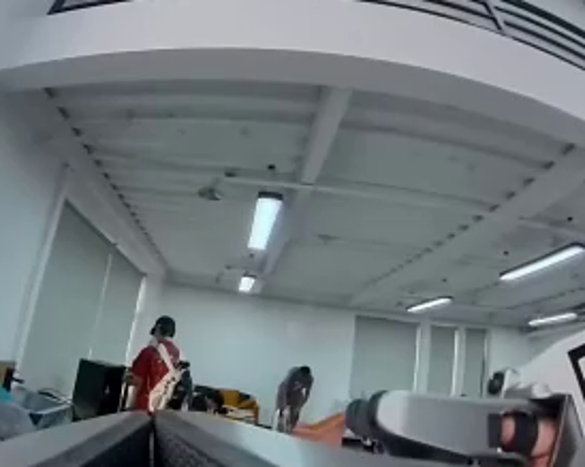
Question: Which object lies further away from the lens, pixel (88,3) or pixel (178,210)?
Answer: Pixel (178,210).

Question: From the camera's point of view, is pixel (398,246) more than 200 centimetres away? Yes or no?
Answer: Yes.

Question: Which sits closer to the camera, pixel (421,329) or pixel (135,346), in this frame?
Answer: Pixel (135,346).

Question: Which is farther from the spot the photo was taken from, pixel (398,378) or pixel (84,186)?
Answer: Pixel (398,378).

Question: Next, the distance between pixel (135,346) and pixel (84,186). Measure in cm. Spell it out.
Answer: Three hundred fifty-seven centimetres.

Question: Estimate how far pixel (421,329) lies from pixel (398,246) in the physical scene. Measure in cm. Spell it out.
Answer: Three hundred eleven centimetres.

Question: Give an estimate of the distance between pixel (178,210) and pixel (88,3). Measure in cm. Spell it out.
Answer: Two hundred thirty-four centimetres.

